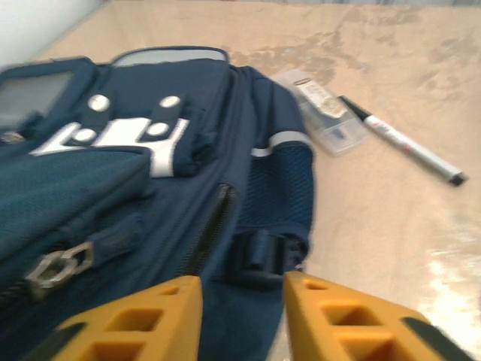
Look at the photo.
Query: In a horizontally flipped copy of this image, which side of the packet at (323, 113) would the marker at (406, 144) be on, left or right?
Result: Left
Query: Scanning the photo from right to left, which object comes up first: the marker at (406, 144) or the packet at (323, 113)?
Result: The marker
